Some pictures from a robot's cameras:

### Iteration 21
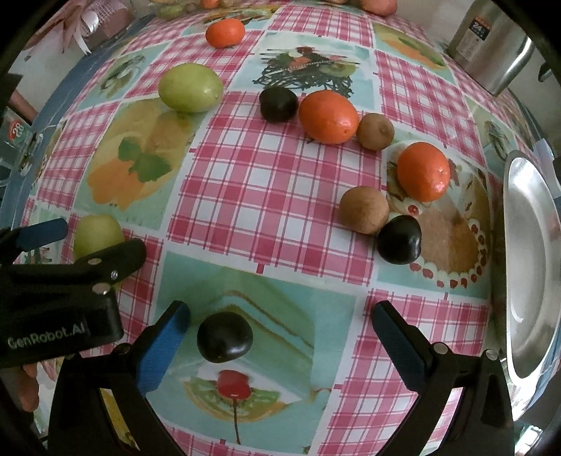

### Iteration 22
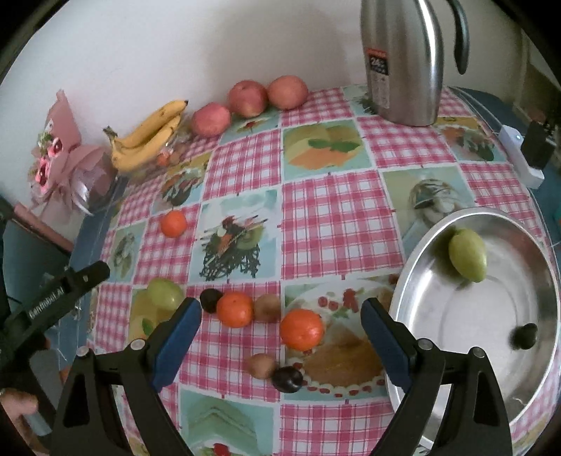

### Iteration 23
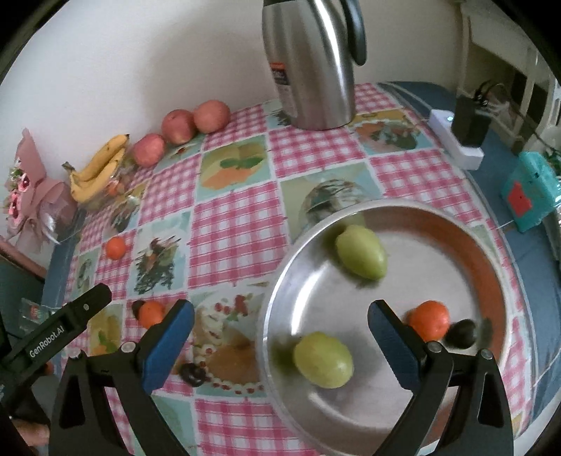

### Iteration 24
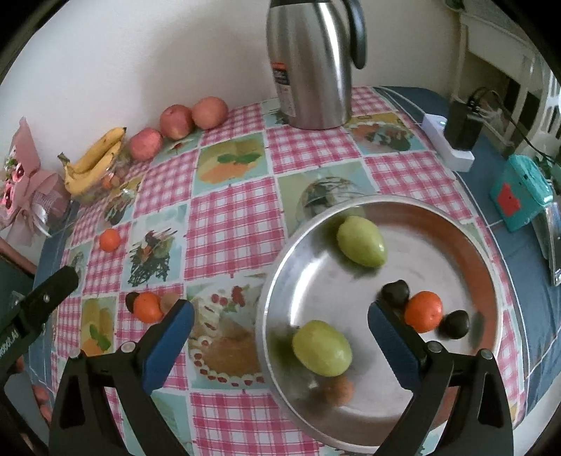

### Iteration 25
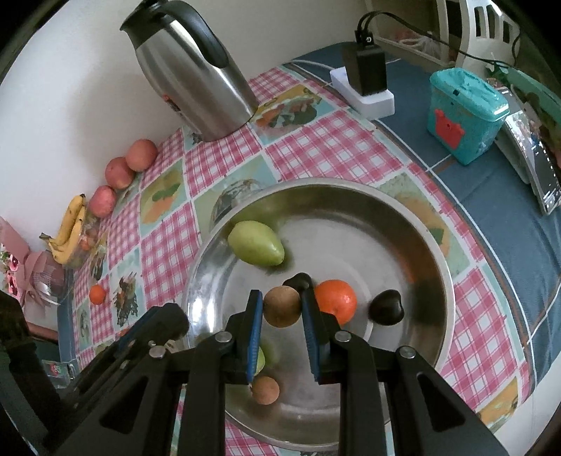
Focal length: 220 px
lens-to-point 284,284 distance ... 17.0 cm.
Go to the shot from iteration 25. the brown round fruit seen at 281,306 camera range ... 11.6 cm.
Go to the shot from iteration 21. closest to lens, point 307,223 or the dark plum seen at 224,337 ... The dark plum seen at 224,337.
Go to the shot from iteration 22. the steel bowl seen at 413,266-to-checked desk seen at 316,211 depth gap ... 8.3 cm.
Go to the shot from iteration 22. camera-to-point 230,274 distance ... 22.9 cm.
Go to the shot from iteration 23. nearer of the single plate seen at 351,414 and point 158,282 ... The single plate seen at 351,414.
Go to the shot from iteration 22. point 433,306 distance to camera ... 14.9 cm.
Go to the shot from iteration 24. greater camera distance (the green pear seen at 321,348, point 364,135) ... Point 364,135.
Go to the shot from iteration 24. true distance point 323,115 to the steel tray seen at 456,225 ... 23.6 cm.
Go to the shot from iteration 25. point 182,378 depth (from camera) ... 6.3 cm.
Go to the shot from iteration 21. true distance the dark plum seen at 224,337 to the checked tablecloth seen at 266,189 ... 8.0 cm.
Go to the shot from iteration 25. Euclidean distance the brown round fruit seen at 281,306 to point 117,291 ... 33.0 cm.
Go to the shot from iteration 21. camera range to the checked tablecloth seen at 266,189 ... 11.8 cm.
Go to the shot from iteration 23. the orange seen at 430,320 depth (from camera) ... 12.5 cm.
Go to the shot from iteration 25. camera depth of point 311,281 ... 16.5 cm.
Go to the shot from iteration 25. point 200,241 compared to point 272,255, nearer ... Point 272,255.
